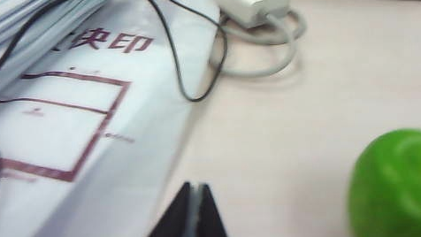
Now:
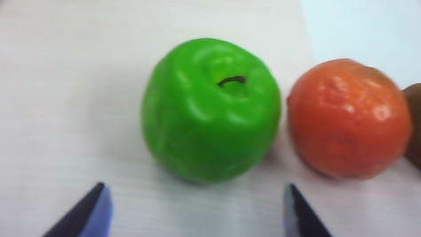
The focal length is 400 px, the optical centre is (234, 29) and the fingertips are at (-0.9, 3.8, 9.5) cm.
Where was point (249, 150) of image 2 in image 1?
out of view
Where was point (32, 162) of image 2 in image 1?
out of view
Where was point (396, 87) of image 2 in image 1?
out of view
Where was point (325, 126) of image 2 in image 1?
out of view
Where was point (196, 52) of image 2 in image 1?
[399, 144]
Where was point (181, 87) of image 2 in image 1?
[393, 182]
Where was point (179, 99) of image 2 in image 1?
[392, 195]
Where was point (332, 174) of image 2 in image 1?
out of view
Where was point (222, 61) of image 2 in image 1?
out of view
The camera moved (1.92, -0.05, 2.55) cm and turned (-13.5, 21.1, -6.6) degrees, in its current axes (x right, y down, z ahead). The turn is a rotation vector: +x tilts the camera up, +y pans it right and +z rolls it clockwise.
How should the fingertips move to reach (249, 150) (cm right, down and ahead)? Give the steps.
In image 1: out of view, so can't triangulate
Depth by eye ≈ 20.8 cm
Right of the camera = (x − centre x) × depth / focal length = (249 − 234) × 20.8 / 400 = 0.8 cm
Down from the camera = (y − centre y) × depth / focal length = (150 − 29) × 20.8 / 400 = 6.3 cm
Offset = (right, down, depth) − fingertips = (0.8, 6.3, 20.8) − (-0.9, 3.8, 9.5) = (1.7, 2.5, 11.3) cm
Would closing now pinch that exact spot? no
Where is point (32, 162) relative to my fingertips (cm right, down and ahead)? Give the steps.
In image 1: out of view, so can't triangulate
Depth by eye ≈ 21.9 cm
Right of the camera = (x − centre x) × depth / focal length = (32 − 234) × 21.9 / 400 = -11.1 cm
Down from the camera = (y − centre y) × depth / focal length = (162 − 29) × 21.9 / 400 = 7.3 cm
Offset = (right, down, depth) − fingertips = (-11.1, 7.3, 21.9) − (-0.9, 3.8, 9.5) = (-10.2, 3.5, 12.4) cm
Would closing now pinch that exact spot? no
